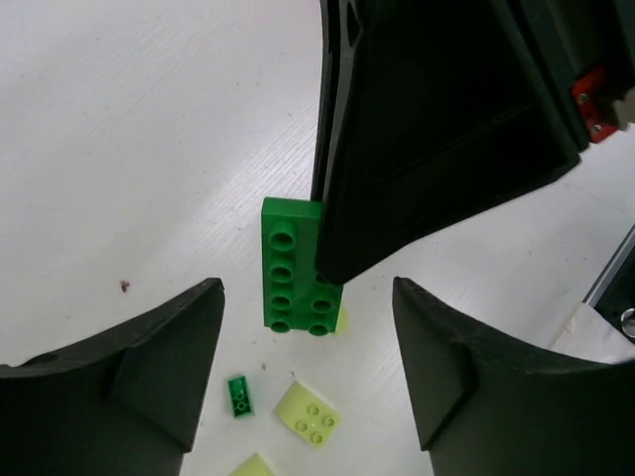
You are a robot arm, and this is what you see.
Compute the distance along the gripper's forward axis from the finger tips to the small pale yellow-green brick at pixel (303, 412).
1.4 centimetres.
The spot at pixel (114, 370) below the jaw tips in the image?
Yes.
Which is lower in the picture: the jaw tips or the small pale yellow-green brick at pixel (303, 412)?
The small pale yellow-green brick at pixel (303, 412).
